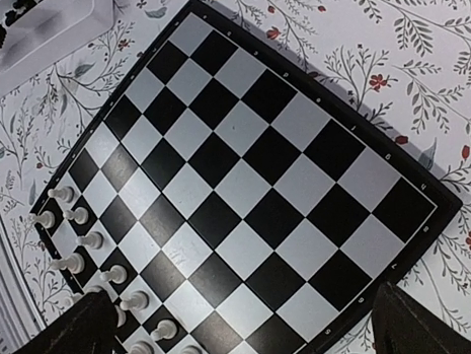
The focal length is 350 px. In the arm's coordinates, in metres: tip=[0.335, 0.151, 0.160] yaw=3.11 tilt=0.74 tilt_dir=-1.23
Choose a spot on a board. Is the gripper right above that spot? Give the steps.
Board: at (250, 203)
Spot straight below the gripper: (307, 257)
Gap right in the picture: about -0.038 m
Gap up in the picture: about 0.040 m
Picture right, in the arm's axes = (cos(yaw), sin(yaw)) = (cos(3.11), sin(3.11)) = (-1.000, 0.032)
Picture up, in the arm's axes = (-sin(yaw), cos(yaw)) = (-0.032, -1.000)
Move = gap right * picture right + gap up * picture up = -0.038 * (-1.000, 0.032) + 0.040 * (-0.032, -1.000) = (0.037, -0.041) m
Goal = tip + move = (0.335, 0.151) + (0.037, -0.041) = (0.372, 0.110) m
Distance to move = sqrt(0.037^2 + (-0.041)^2) = 0.055 m
Lined up (within 0.02 m)? 0.055 >= 0.02, so no
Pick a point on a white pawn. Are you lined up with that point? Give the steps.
White pawn: at (167, 329)
Spot straight below the gripper: (307, 257)
Gap right in the picture: about -0.106 m
Gap up in the picture: about -0.058 m
Picture right, in the arm's axes = (cos(yaw), sin(yaw)) = (cos(3.11), sin(3.11)) = (-1.000, 0.032)
Picture up, in the arm's axes = (-sin(yaw), cos(yaw)) = (-0.032, -1.000)
Move = gap right * picture right + gap up * picture up = -0.106 * (-1.000, 0.032) + (-0.058) * (-0.032, -1.000) = (0.108, 0.055) m
Goal = tip + move = (0.335, 0.151) + (0.108, 0.055) = (0.443, 0.206) m
Distance to move = sqrt(0.108^2 + 0.055^2) = 0.121 m
Lined up (within 0.02 m)? 0.121 >= 0.02, so no
